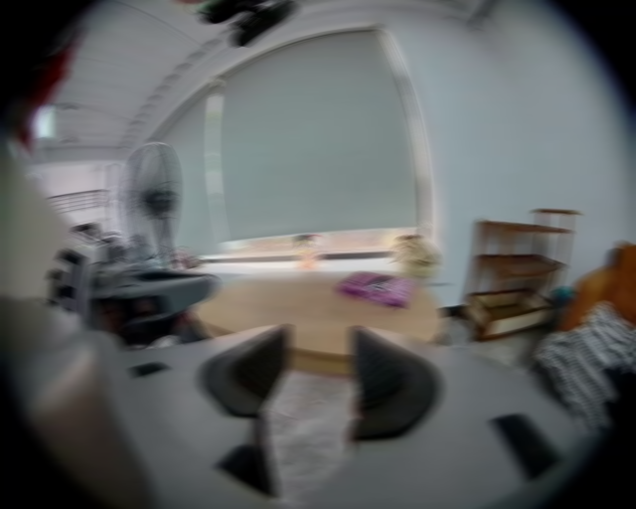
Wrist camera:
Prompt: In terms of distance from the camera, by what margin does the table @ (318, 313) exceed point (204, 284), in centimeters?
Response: 31.0

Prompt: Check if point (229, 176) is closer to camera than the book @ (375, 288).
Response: nope

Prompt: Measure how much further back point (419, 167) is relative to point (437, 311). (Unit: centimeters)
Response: 46.8

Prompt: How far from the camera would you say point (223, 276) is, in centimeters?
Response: 118.4

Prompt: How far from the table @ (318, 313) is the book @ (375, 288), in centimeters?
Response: 21.3

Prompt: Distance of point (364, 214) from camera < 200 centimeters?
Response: yep

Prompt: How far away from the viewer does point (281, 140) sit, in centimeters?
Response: 97.5

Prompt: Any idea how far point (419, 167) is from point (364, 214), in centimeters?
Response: 51.9

